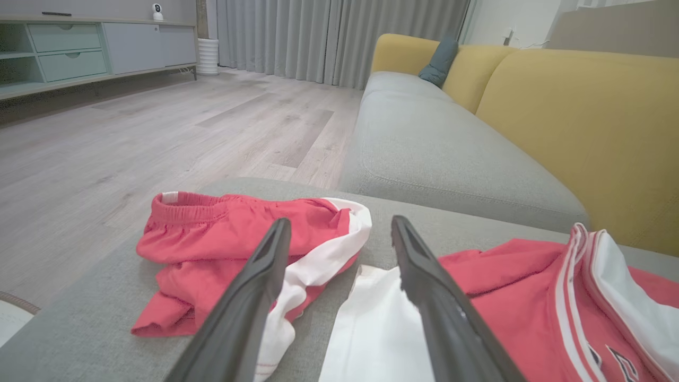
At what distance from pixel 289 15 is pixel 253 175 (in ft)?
9.614

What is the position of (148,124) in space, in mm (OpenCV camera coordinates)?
(-1098, -448, 1475)

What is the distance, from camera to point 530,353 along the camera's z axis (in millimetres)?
174

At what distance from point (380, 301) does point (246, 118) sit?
1.829 metres

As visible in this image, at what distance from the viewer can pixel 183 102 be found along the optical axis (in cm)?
192.0

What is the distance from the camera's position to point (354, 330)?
0.652ft

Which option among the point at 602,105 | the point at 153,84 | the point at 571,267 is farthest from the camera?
the point at 153,84

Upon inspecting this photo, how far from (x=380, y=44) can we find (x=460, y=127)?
1992 mm

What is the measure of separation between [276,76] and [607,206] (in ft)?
12.019

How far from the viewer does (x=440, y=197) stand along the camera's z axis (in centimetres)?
54.1

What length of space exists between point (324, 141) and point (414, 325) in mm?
1512

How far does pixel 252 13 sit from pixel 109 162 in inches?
118.08

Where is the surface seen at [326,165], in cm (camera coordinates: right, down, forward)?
(-6.0, -18.7, 133.8)

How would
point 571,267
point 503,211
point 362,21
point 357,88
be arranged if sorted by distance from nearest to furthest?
point 571,267, point 503,211, point 362,21, point 357,88

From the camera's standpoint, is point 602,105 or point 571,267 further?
point 602,105

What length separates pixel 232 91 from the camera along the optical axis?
239.3cm

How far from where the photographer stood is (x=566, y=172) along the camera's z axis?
69.6cm

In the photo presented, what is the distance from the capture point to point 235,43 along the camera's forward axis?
3.350 m

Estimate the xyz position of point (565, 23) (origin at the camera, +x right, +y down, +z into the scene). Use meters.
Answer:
(1.150, -0.903, 1.231)

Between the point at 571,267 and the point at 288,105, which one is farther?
the point at 288,105

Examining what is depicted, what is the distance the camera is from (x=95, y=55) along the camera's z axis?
61.55 inches

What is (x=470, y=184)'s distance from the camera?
21.78 inches

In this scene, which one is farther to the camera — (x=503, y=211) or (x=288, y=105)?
(x=288, y=105)
